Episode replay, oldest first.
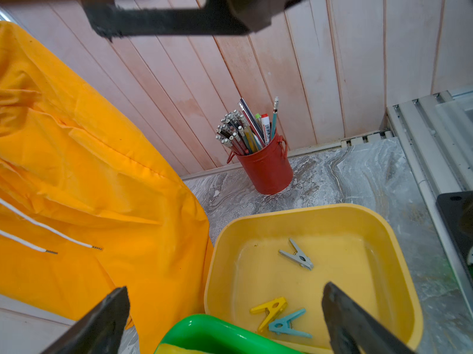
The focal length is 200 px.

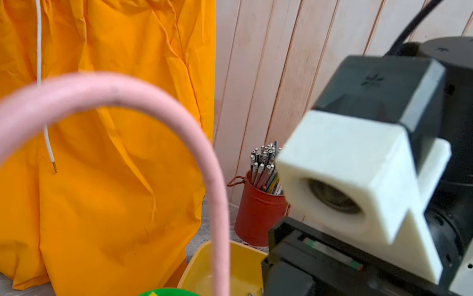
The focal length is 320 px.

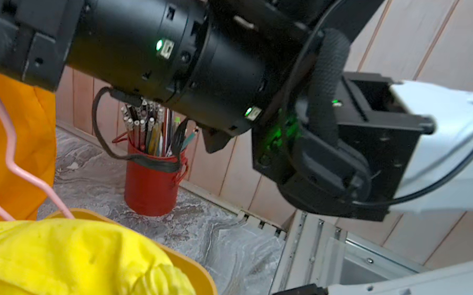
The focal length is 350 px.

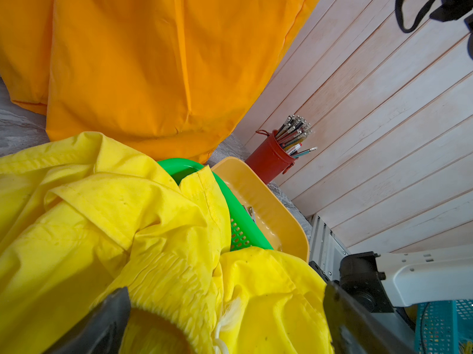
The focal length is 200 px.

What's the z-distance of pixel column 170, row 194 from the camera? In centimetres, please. 15.9
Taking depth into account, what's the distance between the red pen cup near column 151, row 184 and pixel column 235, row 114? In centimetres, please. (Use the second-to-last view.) 36.9
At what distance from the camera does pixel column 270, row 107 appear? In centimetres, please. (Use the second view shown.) 70.5
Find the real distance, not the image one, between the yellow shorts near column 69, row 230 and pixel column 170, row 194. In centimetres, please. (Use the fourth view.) 6.8
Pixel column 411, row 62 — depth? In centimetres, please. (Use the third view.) 52.1
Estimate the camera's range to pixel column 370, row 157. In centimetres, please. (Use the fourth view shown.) 58.3
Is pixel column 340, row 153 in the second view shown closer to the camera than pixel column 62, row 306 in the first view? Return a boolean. true
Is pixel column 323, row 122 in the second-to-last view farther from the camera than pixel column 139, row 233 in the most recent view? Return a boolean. true
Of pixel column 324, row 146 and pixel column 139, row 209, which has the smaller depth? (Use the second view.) pixel column 324, row 146
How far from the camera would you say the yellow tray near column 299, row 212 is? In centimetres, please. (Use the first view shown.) 31.0
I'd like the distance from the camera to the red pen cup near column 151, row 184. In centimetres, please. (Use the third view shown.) 52.7
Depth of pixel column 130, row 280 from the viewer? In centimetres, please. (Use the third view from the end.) 44.0
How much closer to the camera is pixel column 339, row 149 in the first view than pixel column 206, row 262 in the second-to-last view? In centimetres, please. 8.4
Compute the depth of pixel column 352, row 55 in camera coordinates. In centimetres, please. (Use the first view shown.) 38.8
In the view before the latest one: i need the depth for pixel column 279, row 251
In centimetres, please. 57.8
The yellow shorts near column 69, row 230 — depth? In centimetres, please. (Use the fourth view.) 12.1
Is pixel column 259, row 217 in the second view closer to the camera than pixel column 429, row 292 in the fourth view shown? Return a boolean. false
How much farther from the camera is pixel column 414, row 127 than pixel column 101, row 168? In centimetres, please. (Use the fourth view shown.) 36.8
